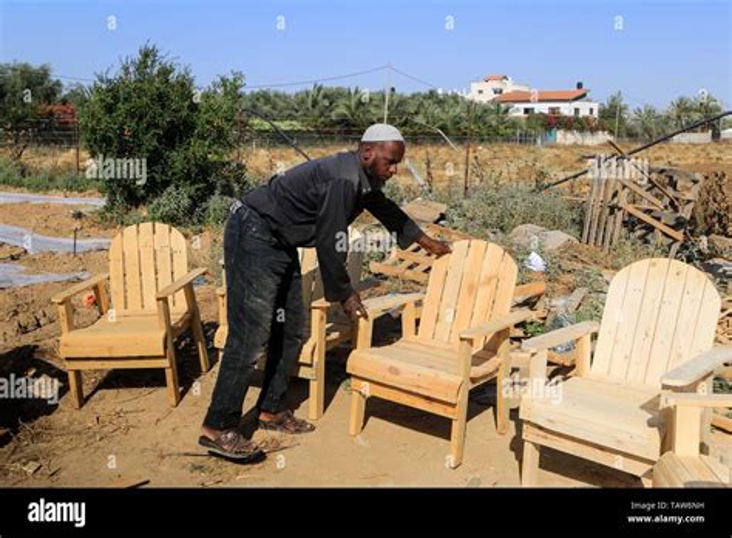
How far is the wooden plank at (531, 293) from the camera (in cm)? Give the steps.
Endpoints: (513, 296), (546, 284)
Real span ≈ 25.8 cm
Span in the image = √((546 - 513)² + (296 - 284)²) = 35 px
Focal length ≈ 700 px
Depth = focal length × real span / span in the image = 700 × 25.8 / 35 = 516.0 cm
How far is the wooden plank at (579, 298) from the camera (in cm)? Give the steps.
Endpoints: (586, 287), (568, 311)
Real span ≈ 25.9 cm
Span in the image = √((586 - 568)² + (311 - 287)²) = 30 px
Depth = focal length × real span / span in the image = 700 × 25.9 / 30 = 604.3 cm
